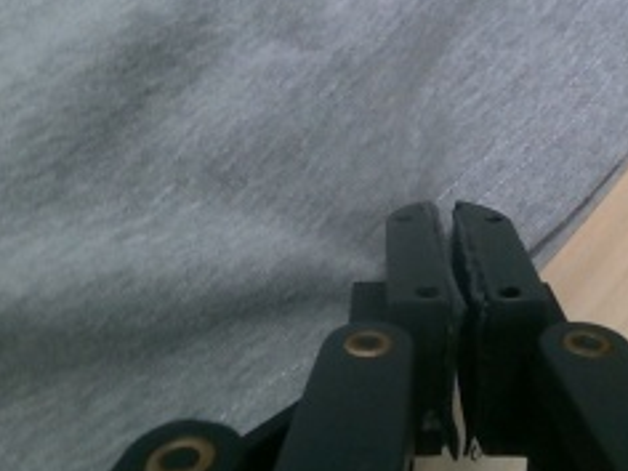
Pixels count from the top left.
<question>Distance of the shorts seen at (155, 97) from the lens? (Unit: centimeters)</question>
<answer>The depth is 10.8 centimeters.</answer>
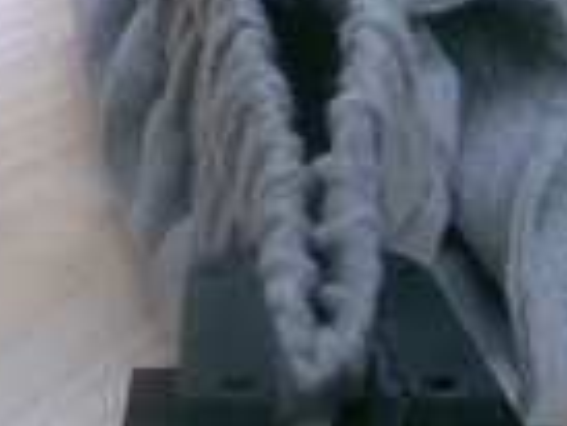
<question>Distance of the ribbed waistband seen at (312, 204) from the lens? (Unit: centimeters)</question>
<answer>The depth is 10.4 centimeters.</answer>
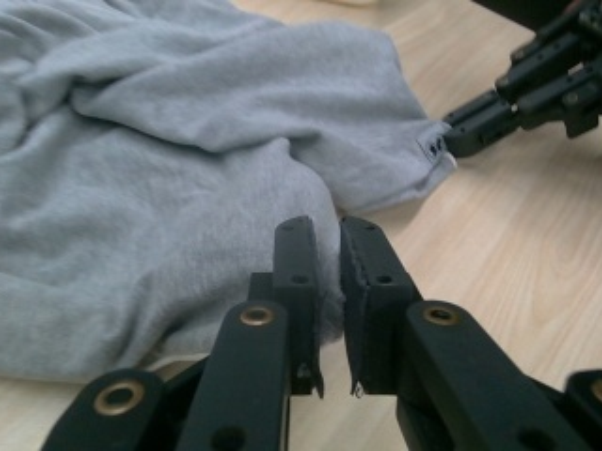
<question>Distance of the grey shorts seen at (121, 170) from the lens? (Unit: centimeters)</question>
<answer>The depth is 20.3 centimeters.</answer>
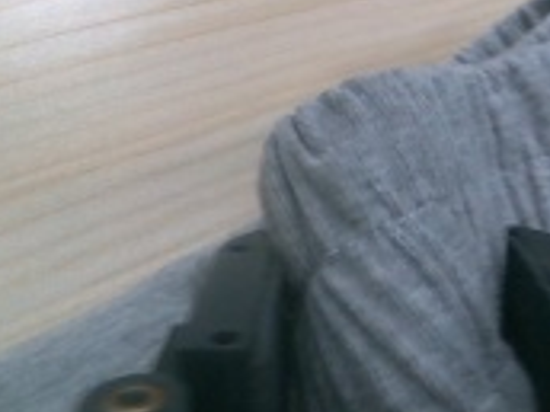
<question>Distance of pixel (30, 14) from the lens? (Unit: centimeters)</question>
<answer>The depth is 17.8 centimeters.</answer>
